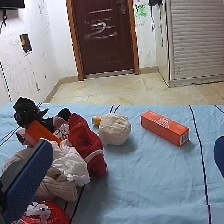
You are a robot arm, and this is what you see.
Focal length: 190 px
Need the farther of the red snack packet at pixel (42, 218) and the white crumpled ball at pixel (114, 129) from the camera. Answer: white crumpled ball
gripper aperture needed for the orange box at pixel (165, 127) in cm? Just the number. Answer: 3.4
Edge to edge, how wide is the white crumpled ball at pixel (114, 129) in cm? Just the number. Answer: 4.9
